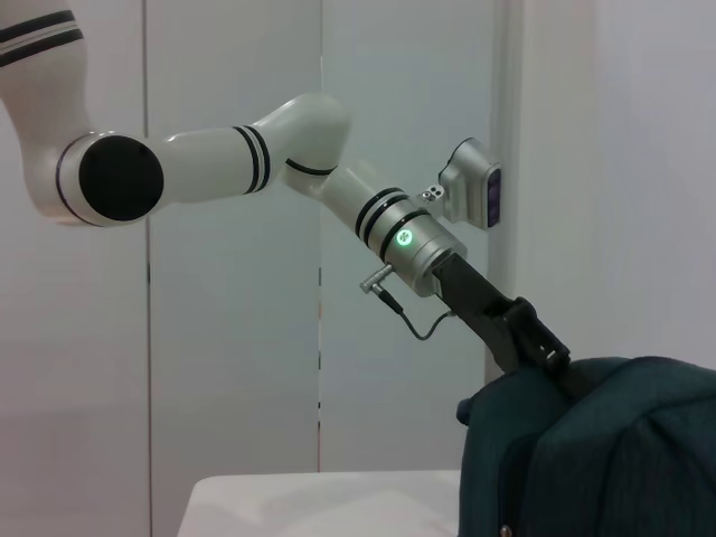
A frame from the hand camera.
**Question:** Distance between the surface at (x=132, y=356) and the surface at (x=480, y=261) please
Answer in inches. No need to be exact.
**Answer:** 29in

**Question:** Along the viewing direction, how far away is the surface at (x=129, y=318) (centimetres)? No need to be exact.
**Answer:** 137cm

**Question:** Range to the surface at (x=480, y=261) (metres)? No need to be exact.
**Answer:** 1.36m

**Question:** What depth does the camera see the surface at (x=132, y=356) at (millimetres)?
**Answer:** 1380mm

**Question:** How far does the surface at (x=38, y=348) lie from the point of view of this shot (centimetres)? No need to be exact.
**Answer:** 136cm

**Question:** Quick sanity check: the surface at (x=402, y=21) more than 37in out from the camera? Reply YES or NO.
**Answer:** YES

